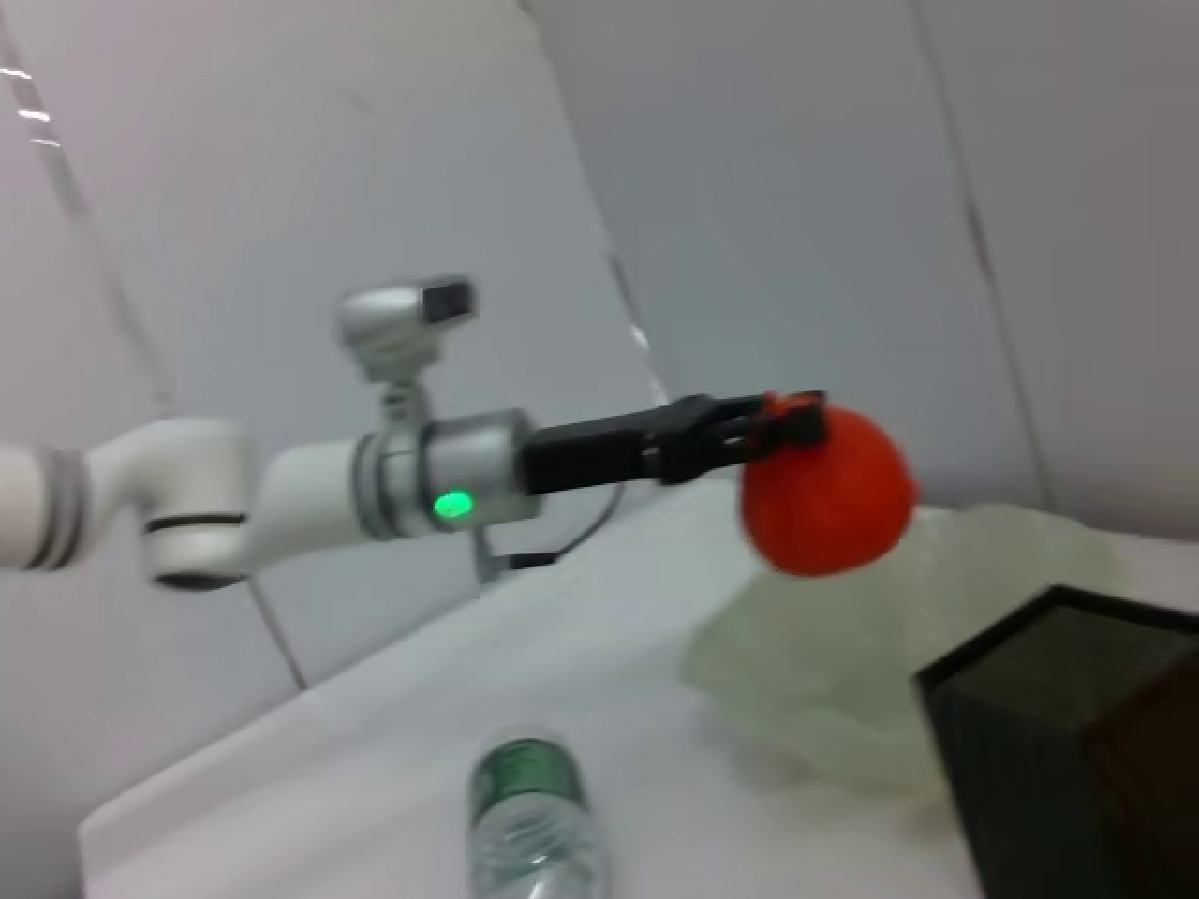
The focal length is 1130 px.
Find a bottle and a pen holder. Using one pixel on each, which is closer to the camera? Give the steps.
Bottle: pixel (536, 845), depth ≈ 51.1 cm
Pen holder: pixel (1068, 733), depth ≈ 33.4 cm
Compare the depths: 33.4 < 51.1
Answer: pen holder
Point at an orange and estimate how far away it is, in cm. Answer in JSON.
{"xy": [828, 495], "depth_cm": 50.3}
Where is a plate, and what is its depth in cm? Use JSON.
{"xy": [881, 639], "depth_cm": 63.5}
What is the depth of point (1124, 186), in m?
0.600
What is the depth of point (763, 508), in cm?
52.0
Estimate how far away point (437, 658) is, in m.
0.885
